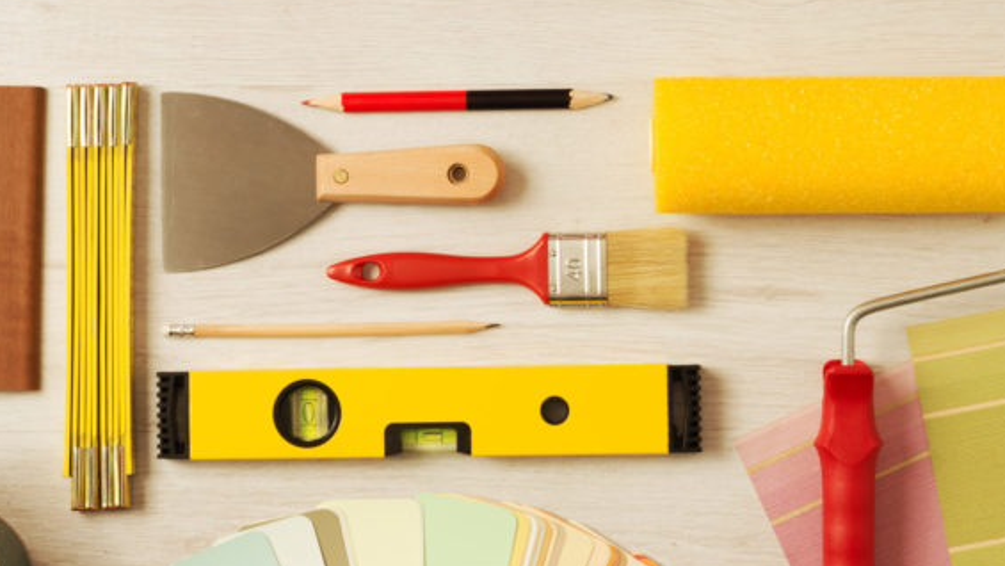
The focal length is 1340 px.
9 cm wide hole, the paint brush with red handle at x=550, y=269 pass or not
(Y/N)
Y

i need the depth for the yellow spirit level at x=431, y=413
75.3 cm

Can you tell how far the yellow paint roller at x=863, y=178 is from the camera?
71.3 cm

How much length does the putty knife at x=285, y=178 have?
19.0 cm

